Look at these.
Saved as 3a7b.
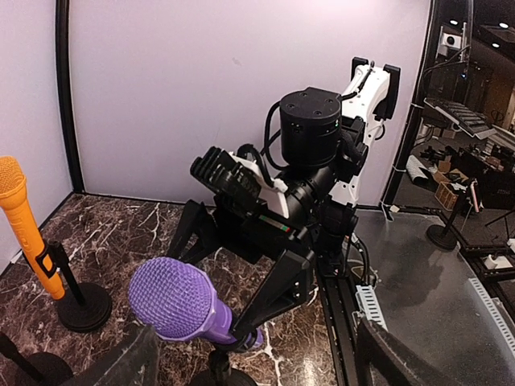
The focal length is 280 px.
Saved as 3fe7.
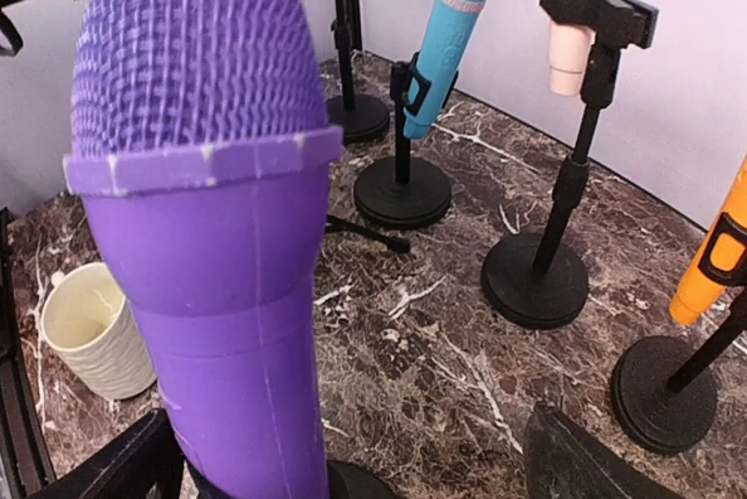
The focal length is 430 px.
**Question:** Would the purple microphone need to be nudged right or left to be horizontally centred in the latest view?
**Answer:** right

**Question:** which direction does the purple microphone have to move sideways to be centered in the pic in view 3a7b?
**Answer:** right

